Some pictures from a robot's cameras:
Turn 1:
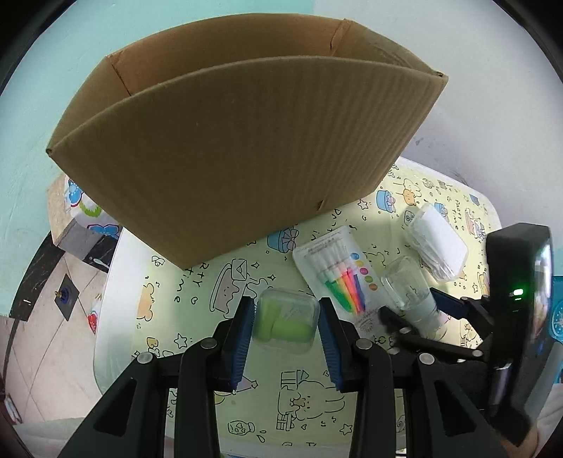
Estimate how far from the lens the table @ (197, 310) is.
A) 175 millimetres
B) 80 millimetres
A
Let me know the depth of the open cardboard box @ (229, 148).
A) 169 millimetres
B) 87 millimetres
B
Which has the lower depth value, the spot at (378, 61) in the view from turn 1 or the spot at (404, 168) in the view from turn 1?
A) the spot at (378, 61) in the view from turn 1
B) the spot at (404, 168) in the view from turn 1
A
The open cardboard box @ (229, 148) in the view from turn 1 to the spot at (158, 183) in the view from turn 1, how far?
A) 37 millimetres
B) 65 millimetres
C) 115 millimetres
A
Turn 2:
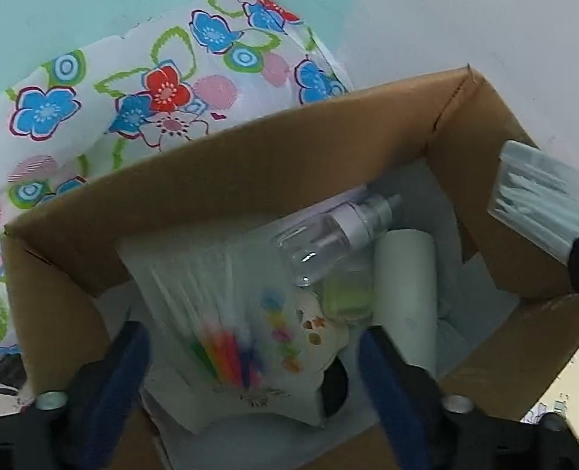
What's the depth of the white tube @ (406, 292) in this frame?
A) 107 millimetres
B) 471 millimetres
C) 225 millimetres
C
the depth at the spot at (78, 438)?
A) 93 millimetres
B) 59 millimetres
B
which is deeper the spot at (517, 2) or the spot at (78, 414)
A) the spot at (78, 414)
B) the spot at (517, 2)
B
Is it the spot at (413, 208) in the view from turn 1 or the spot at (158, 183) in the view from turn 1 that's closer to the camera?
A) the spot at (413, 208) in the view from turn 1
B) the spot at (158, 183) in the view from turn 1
B
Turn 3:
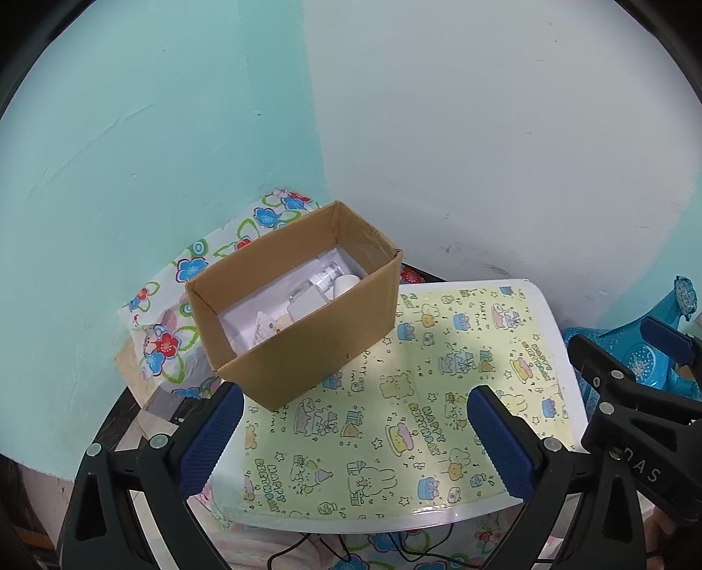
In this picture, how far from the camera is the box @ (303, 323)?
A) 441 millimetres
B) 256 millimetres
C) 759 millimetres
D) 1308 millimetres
B
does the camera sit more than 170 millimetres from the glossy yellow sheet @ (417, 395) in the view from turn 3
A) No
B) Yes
B
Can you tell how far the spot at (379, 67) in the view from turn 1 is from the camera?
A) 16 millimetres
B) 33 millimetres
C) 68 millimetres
C
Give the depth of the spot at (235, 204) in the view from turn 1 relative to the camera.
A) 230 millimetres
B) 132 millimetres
B
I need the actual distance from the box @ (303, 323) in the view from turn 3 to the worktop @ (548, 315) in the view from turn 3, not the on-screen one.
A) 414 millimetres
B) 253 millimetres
A
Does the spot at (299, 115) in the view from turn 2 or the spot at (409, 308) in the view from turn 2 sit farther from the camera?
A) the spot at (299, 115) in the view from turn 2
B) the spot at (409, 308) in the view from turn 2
B
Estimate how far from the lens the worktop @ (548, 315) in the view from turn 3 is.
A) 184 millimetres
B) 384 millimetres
B
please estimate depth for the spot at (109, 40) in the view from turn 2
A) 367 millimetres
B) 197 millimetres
A
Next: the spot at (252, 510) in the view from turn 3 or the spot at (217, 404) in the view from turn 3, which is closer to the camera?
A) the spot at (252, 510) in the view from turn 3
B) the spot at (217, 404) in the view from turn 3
B
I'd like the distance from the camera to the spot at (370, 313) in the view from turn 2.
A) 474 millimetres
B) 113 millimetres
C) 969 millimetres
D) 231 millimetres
D
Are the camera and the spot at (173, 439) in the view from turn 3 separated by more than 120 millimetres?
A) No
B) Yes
A
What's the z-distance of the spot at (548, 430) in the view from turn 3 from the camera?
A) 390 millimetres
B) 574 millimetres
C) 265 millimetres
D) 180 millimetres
C
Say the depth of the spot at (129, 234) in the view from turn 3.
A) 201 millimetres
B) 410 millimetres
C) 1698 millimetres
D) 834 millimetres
B
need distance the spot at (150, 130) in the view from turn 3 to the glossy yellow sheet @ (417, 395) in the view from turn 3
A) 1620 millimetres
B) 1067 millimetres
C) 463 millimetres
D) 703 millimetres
D
